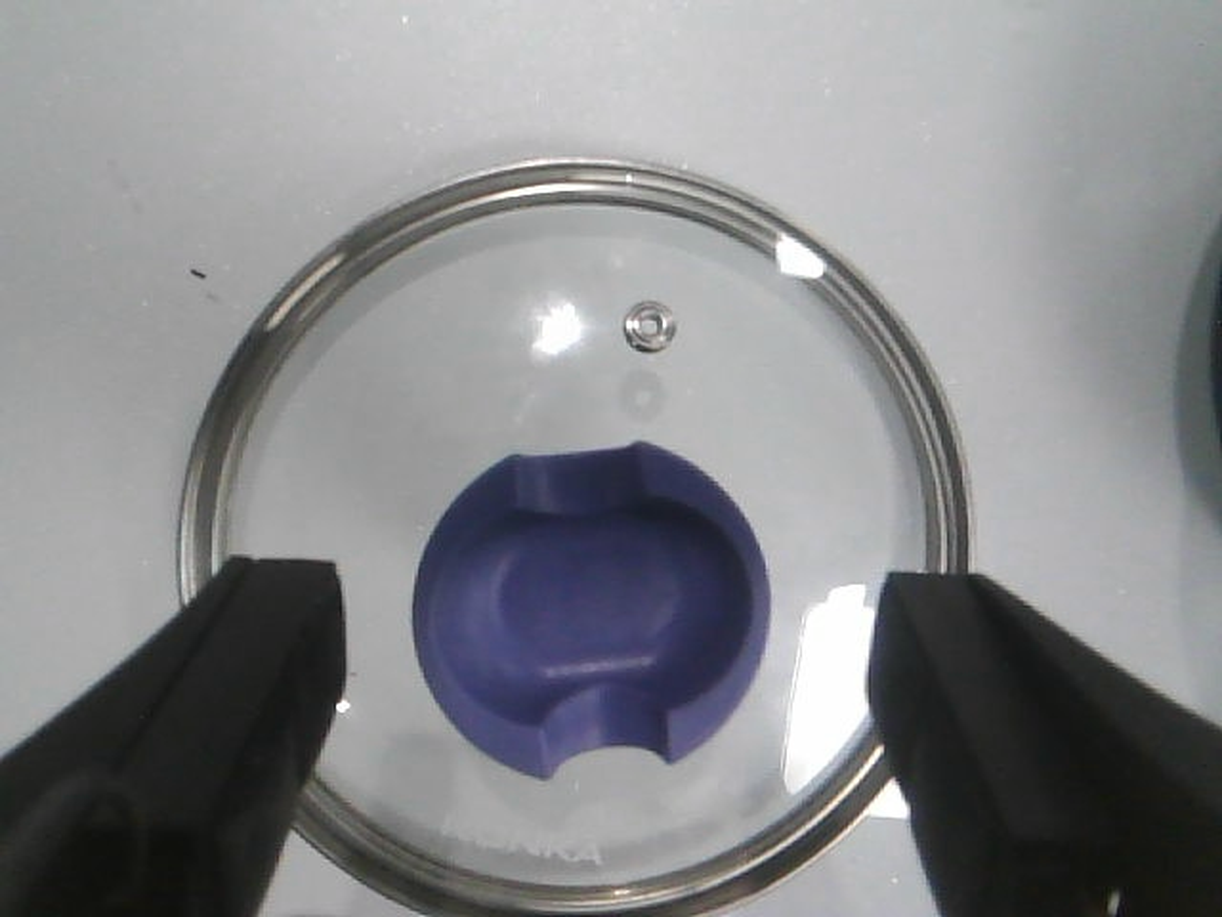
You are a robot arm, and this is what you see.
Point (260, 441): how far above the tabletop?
Its height is 0.0 cm.
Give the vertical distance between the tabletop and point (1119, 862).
It's 14.9 cm up.
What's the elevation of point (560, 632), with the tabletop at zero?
It's 5.1 cm up.
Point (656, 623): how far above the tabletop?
It's 5.0 cm up.
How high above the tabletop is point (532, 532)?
It's 5.2 cm up.
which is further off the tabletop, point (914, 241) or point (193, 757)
It's point (193, 757).
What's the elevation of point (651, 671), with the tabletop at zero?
Its height is 5.1 cm.
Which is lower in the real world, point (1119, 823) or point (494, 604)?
It's point (494, 604).
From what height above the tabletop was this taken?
It's 21.6 cm up.
